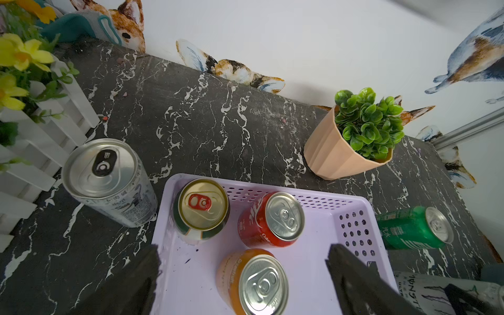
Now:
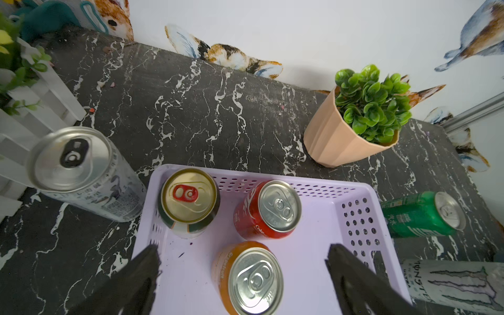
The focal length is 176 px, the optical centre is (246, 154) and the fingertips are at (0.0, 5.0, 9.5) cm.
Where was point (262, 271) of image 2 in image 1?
[269, 277]
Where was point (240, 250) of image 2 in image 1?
[249, 257]
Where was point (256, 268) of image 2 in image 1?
[263, 274]
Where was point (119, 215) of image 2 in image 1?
[132, 221]
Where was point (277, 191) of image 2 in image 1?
[282, 202]
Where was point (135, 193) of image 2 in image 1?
[149, 200]
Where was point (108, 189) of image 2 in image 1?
[131, 196]
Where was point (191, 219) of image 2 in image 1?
[204, 226]
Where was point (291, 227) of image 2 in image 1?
[295, 236]
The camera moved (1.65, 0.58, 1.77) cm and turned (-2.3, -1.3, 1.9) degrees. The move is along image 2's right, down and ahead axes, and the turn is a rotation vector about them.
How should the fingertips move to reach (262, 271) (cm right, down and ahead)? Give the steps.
Same point in image 1: (269, 277)
Lens distortion: small
With the camera's turn undone = (269, 277) rotated by (2.3, 1.3, -1.9) degrees = (276, 266)
Disparity in x = 276 - 262 = 14 px
Pixels from centre = 276 - 246 = 30 px
Depth = (focal length * move right - pixels from centre * move ahead) / disparity = (176 * 1.65 - 30 * 1.77) / 14 = (290.4 - 53.1) / 14 = 237.3 / 14 = 16.9 cm
Right of the camera: about 1.5 cm
Down from the camera: about 10.6 cm
Offset = (right, down, depth) - fingertips = (1.5, 10.6, 16.9) - (0.0, 5.0, 9.5) = (1.5, 5.6, 7.4) cm
Would the fingertips close on that exact spot? no
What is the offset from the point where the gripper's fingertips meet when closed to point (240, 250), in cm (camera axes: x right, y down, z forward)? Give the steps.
Same point in image 1: (249, 257)
Lens distortion: small
With the camera's turn undone = (249, 257) rotated by (2.3, 1.3, -1.9) degrees = (256, 248)
Disparity in x = 256 - 240 = 16 px
Pixels from centre = 256 - 246 = 10 px
Depth = (focal length * move right - pixels from centre * move ahead) / disparity = (176 * 1.65 - 10 * 1.77) / 16 = (290.4 - 17.7) / 16 = 272.7 / 16 = 17.0 cm
Right of the camera: about -0.6 cm
Down from the camera: about 8.8 cm
Offset = (right, down, depth) - fingertips = (-0.6, 8.8, 17.0) - (0.0, 5.0, 9.5) = (-0.6, 3.8, 7.5) cm
Would the fingertips close on that exact spot? no
